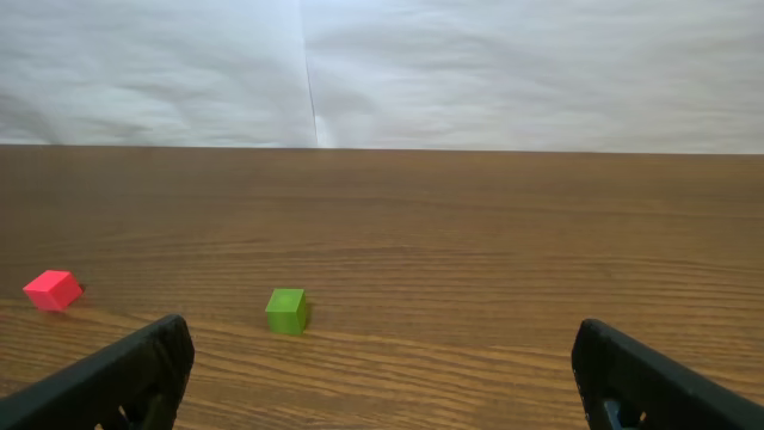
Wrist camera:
**Question:** What is the depth gap between the gripper fingertips and the green cube at pixel x=284, y=309, along the approach direction only? In inches, please. Just the number.
**Answer:** 6.8

**Question:** The red cube at pixel x=54, y=290: how far in front of the fingers, along the direction the hand points? In inches, please. Just the number.
**Answer:** 8.1

**Question:** The gripper needs to line up with the red cube at pixel x=54, y=290; what side-to-side move does that take? In inches, please. Just the number. Use signs: + is left.
**Answer:** +12.1

